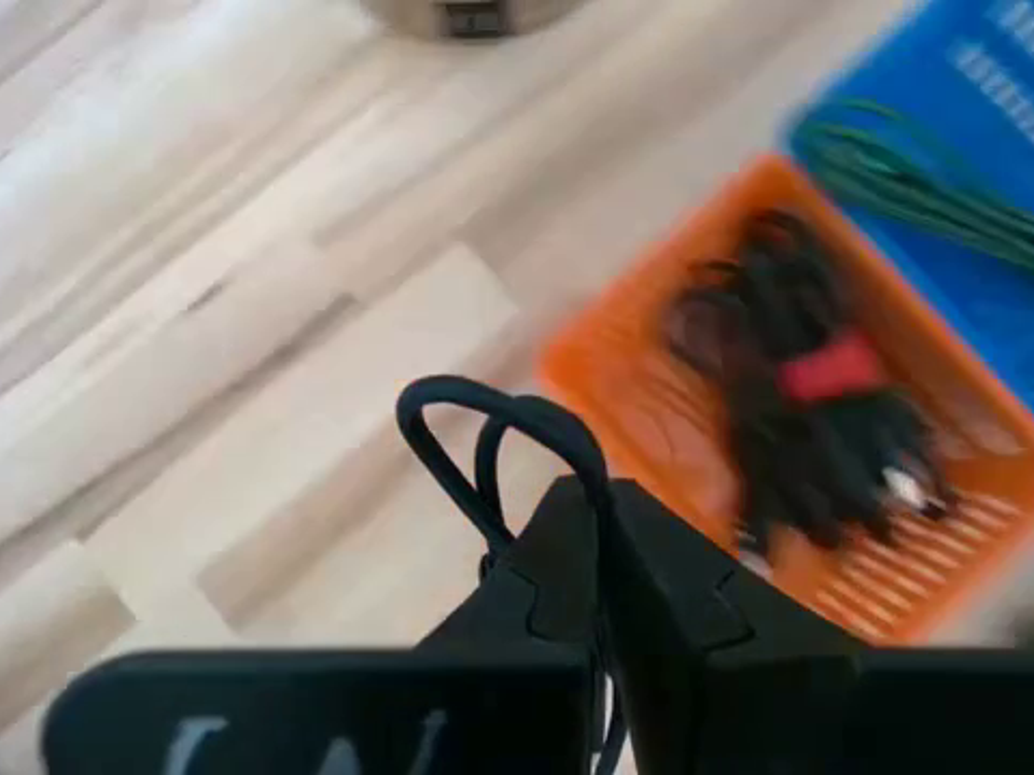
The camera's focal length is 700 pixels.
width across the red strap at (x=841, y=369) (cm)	2
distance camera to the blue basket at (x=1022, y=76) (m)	0.27
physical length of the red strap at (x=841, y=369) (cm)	3
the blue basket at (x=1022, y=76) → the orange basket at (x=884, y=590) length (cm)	21
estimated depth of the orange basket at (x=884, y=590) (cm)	25
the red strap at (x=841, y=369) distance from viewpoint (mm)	244
